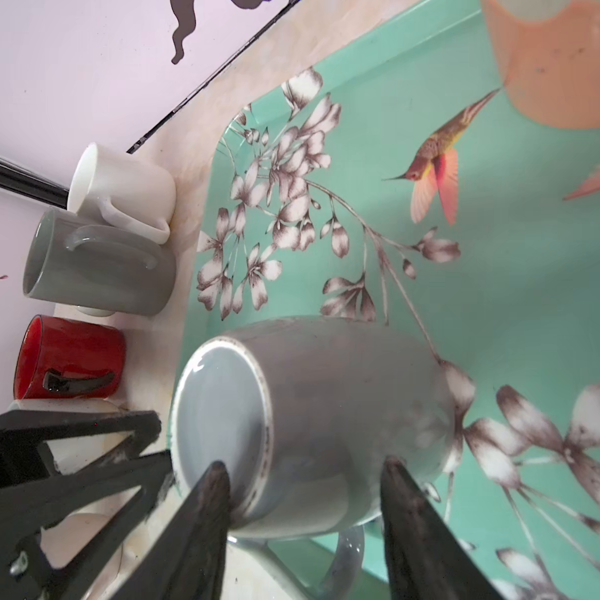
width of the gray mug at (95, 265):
3 inches
